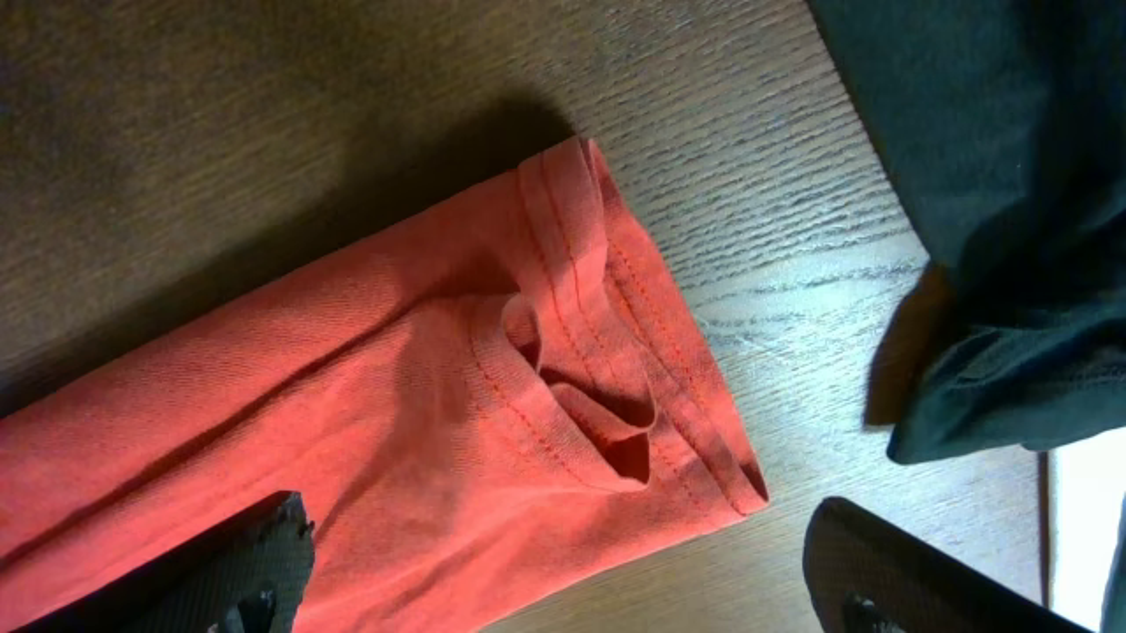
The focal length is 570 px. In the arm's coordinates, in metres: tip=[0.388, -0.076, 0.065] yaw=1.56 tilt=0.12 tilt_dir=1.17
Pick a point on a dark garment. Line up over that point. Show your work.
Dark garment: pixel (987, 80)
Spot straight below the gripper: (536, 372)
Offset right in the picture ≈ 0.112 m
Offset up in the picture ≈ 0.062 m
Picture right, in the arm's axes = (cos(yaw), sin(yaw)) = (cos(1.56), sin(1.56)) = (0.011, 1.000)
Picture up, in the arm's axes = (-sin(yaw), cos(yaw)) = (-1.000, 0.011)
Move = offset right · picture right + offset up · picture up = 0.112 · (0.011, 1.000) + 0.062 · (-1.000, 0.011) = (-0.061, 0.113) m
Target = tip + move = (0.388, -0.076) + (-0.061, 0.113) = (0.327, 0.037) m
Length of the move = √((-0.061)² + 0.113²) = 0.128 m
Lined up to begin with (within 0.02 m)? 0.128 ≥ 0.02, so no
